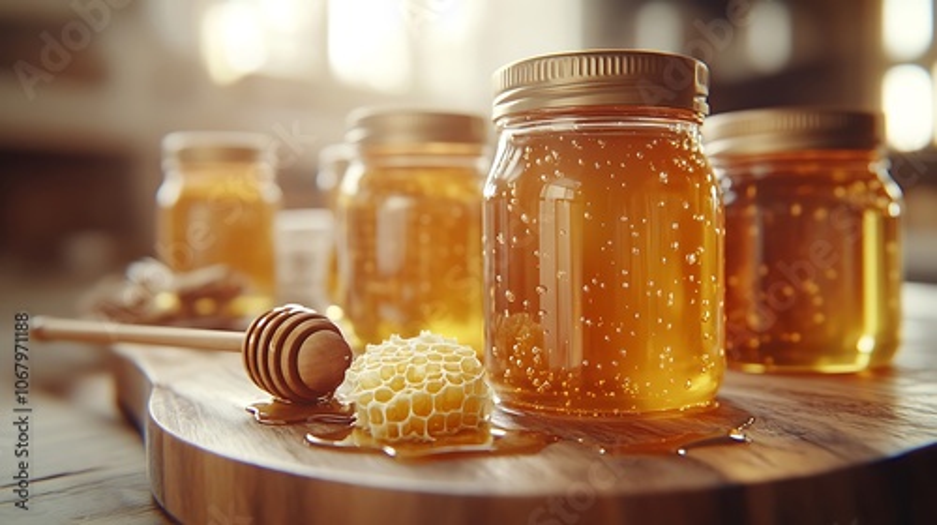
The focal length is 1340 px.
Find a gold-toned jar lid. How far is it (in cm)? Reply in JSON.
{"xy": [602, 81], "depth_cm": 45.2}
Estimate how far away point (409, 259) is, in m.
0.593
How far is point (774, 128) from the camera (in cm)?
54.1
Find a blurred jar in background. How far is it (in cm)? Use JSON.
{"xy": [808, 239], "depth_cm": 53.5}
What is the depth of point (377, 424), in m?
0.431
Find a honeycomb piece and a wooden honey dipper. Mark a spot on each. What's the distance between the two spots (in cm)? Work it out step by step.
Honeycomb piece: at (416, 389), depth ≈ 43.4 cm
Wooden honey dipper: at (265, 345), depth ≈ 47.7 cm
Gap in the image plane ≈ 5.7 cm
Depth gap = 47.7 - 43.4 = 4.3 cm
Straight-line distance = √(gap in the image plane² + depth gap²) = √(5.7² + 4.3²) = 7.1 cm
